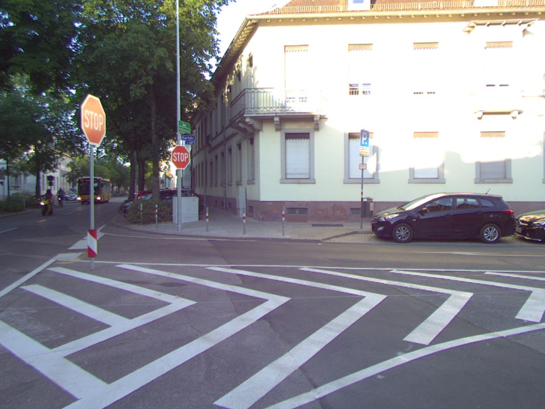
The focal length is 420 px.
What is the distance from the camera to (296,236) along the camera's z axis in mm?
13601

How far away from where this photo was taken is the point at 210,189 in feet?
110

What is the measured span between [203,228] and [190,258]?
22.0ft

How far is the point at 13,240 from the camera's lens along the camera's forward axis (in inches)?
532

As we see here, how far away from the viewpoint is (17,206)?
3063 centimetres

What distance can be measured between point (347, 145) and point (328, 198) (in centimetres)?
229

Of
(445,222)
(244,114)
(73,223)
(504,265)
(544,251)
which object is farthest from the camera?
(73,223)

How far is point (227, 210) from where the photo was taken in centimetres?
2476

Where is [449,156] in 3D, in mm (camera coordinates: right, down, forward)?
(7300, -1901, 17193)

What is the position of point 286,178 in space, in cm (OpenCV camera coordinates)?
(60, -106, 1782)

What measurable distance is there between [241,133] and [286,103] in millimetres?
3158

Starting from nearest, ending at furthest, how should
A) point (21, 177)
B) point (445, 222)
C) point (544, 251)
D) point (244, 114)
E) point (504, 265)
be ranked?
point (504, 265) → point (544, 251) → point (445, 222) → point (244, 114) → point (21, 177)

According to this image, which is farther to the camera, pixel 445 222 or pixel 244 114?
pixel 244 114

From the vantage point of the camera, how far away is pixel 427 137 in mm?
17358

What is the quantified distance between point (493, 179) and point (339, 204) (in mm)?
6332

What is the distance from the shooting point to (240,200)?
2042cm

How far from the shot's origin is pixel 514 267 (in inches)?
318

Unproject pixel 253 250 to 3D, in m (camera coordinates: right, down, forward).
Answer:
(-0.48, 1.10, 10.69)

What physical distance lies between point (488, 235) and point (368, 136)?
17.4ft

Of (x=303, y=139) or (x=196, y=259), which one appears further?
(x=303, y=139)

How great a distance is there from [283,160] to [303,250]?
303 inches

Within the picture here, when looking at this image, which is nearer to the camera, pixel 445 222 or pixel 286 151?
pixel 445 222

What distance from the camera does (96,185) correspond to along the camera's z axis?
160 feet
